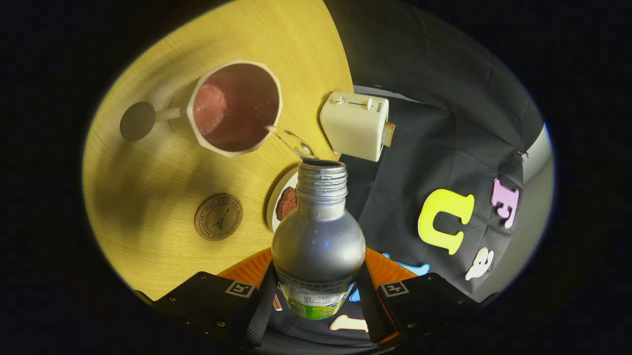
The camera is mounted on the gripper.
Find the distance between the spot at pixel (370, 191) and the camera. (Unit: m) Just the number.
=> 0.66
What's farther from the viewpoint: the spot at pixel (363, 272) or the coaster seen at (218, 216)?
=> coaster seen at (218, 216)
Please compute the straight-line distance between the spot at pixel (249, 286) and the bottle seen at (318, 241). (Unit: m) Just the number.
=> 0.05
